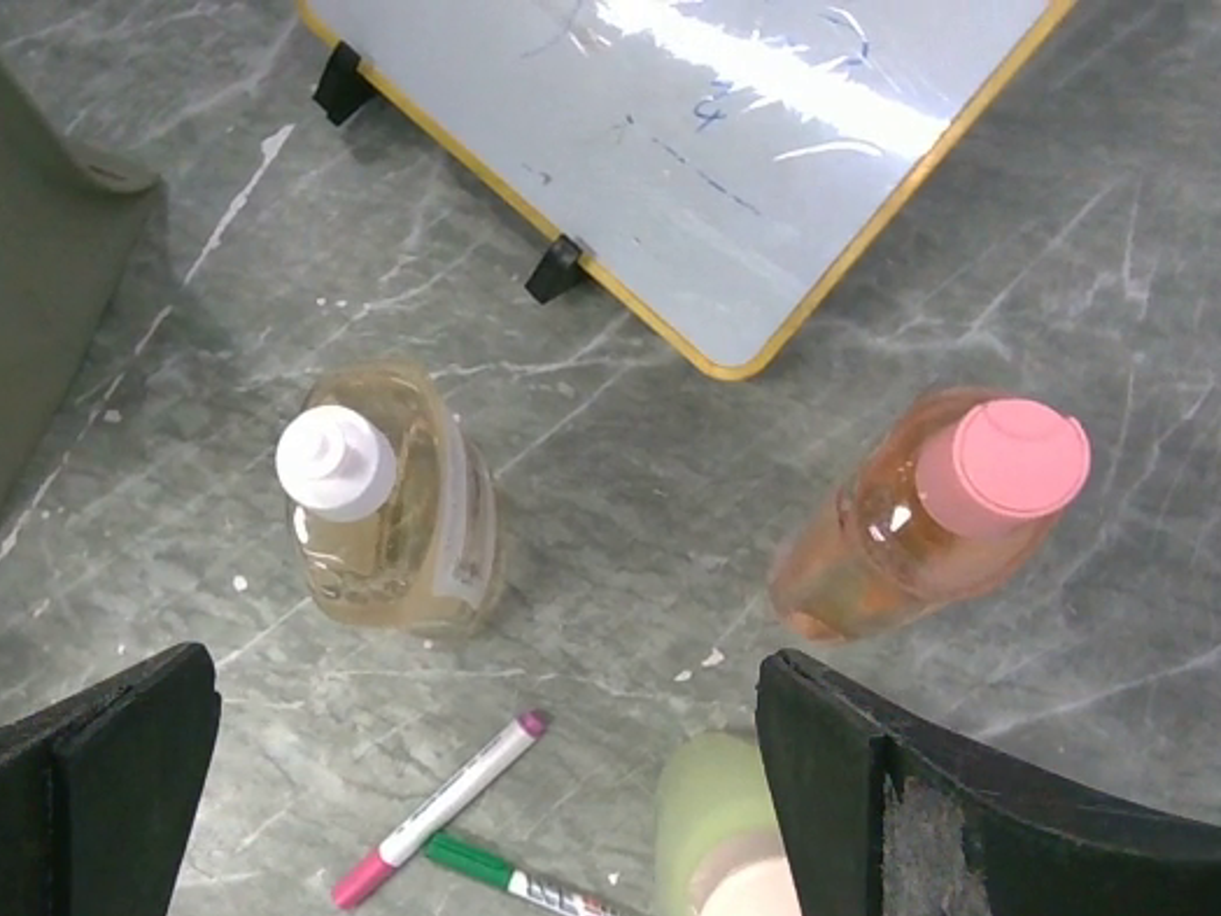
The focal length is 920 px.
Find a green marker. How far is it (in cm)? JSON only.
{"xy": [448, 851], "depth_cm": 40.6}
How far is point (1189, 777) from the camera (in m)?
0.38
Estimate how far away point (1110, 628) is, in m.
0.39
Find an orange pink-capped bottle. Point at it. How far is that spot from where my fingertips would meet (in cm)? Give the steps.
Where the fingertips would meet: pixel (501, 656), depth ≈ 14.9 cm
Orange pink-capped bottle: pixel (956, 499), depth ≈ 22.2 cm
Forward = object depth - fingertip depth = 22.2 - 14.9 = 7.3 cm
Right of the fingertips ≈ 10.9 cm
Down from the fingertips ≈ -3.0 cm
Total distance = √(forward² + right² + down²) = √(7.3² + 10.9² + (-3.0)²) = 13.5 cm
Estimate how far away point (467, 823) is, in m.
0.42
